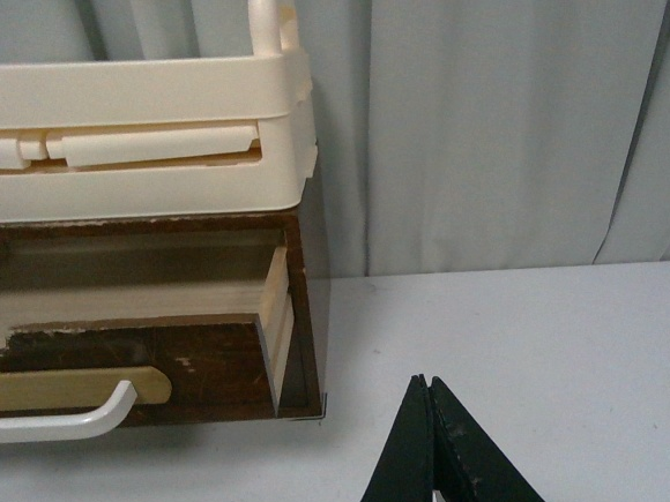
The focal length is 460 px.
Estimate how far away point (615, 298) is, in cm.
64.1
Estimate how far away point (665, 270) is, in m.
0.70
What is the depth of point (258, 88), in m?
0.31
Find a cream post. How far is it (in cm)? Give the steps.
Location: (267, 28)
Edges: (250, 28), (277, 27)
Span in pixels = √((277 - 250)² + (28 - 27)²) = 27 px
True span ≈ 1.9 cm
Distance from the camera = focal length × true span / span in pixels = 460 × 1.9 / 27 = 32.4 cm
